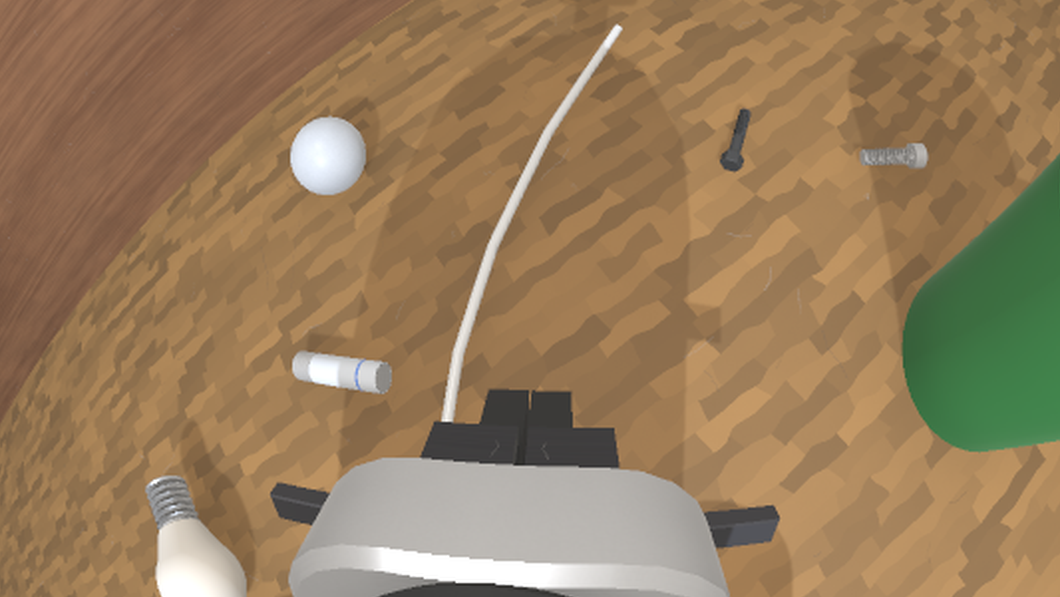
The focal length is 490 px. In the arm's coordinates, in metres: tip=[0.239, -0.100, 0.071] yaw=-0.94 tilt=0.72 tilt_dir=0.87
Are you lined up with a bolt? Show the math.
Bolt: at (736, 144)
Going straight down, the gripper lands at: (554, 417)
Offset right in the picture ≈ 0.085 m
Offset up in the picture ≈ 0.116 m
Picture right, in the arm's axes = (cos(yaw), sin(yaw)) = (cos(-0.94), sin(-0.94)) = (0.590, -0.808)
Picture up, in the arm's axes = (-sin(yaw), cos(yaw)) = (0.808, 0.590)
Move = offset right * picture right + offset up * picture up = 0.085 * (0.590, -0.808) + 0.116 * (0.808, 0.590) = (0.144, 0.000) m
New position = tip + move = (0.239, -0.100) + (0.144, 0.000) = (0.383, -0.100) m
Distance to move = sqrt(0.144^2 + 0.000^2) = 0.144 m
Lined up (within 0.02 m)? 0.144 >= 0.02, so no
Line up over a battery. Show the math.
Battery: at (343, 371)
Going straight down, the gripper lands at: (554, 417)
Offset right in the picture ≈ -0.093 m
Offset up in the picture ≈ 0.013 m
Picture right, in the arm's axes = (cos(yaw), sin(yaw)) = (cos(-0.94), sin(-0.94)) = (0.590, -0.808)
Picture up, in the arm's axes = (-sin(yaw), cos(yaw)) = (0.808, 0.590)
Move = offset right * picture right + offset up * picture up = -0.093 * (0.590, -0.808) + 0.013 * (0.808, 0.590) = (-0.044, 0.083) m
New position = tip + move = (0.239, -0.100) + (-0.044, 0.083) = (0.195, -0.017) m
Distance to move = sqrt((-0.044)^2 + 0.083^2) = 0.094 m
Lined up already (within 0.02 m)? 0.094 >= 0.02, so no
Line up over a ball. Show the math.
Ball: at (329, 156)
Going straight down, the gripper lands at: (554, 417)
Offset right in the picture ≈ -0.112 m
Offset up in the picture ≈ 0.116 m
Picture right, in the arm's axes = (cos(yaw), sin(yaw)) = (cos(-0.94), sin(-0.94)) = (0.590, -0.808)
Picture up, in the arm's axes = (-sin(yaw), cos(yaw)) = (0.808, 0.590)
Move = offset right * picture right + offset up * picture up = -0.112 * (0.590, -0.808) + 0.116 * (0.808, 0.590) = (0.028, 0.159) m
New position = tip + move = (0.239, -0.100) + (0.028, 0.159) = (0.267, 0.059) m
Distance to move = sqrt(0.028^2 + 0.159^2) = 0.161 m
Lined up already (within 0.02 m)? 0.161 >= 0.02, so no
